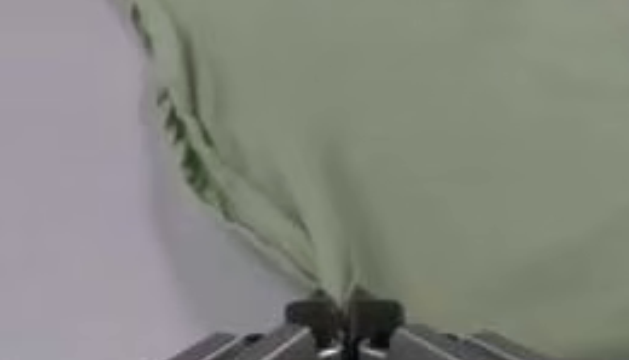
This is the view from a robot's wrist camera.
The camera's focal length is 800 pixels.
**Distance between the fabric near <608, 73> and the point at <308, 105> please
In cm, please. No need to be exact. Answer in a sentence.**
The estimated distance from the point at <308, 105> to the fabric near <608, 73> is 17 centimetres.

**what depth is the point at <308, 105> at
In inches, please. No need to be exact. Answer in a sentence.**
From where the picture was taken, the point at <308, 105> is about 14 inches away.

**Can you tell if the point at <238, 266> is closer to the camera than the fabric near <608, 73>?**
yep

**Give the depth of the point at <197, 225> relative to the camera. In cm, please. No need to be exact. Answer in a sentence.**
The point at <197, 225> lies at roughly 30 centimetres from the camera.

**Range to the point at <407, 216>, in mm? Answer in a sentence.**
The point at <407, 216> appears at a camera distance of 298 millimetres.

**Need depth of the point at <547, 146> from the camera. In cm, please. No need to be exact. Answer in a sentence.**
From where the picture was taken, the point at <547, 146> is about 35 centimetres away.

